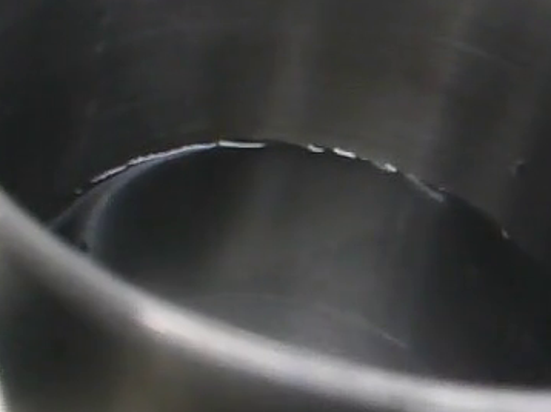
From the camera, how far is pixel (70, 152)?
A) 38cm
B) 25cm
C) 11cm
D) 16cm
C
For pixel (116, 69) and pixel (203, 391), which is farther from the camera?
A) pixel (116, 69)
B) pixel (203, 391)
A
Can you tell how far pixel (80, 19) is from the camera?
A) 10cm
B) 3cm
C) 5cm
A
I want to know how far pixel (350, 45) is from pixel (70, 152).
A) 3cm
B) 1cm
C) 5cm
C
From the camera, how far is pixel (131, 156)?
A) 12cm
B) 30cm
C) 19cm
A
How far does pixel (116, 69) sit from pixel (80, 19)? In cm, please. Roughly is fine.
1cm
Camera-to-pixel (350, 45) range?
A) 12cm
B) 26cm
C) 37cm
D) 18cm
A
